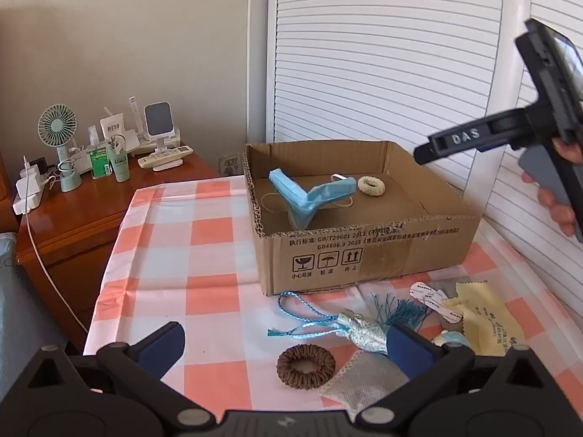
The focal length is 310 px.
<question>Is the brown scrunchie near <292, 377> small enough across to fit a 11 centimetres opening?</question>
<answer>yes</answer>
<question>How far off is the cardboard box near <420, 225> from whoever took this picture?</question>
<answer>Approximately 29.4 centimetres.</answer>
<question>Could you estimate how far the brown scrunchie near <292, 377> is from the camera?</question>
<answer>Around 23.6 centimetres.</answer>
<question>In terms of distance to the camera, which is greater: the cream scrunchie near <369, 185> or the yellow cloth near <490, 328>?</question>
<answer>I think the cream scrunchie.</answer>
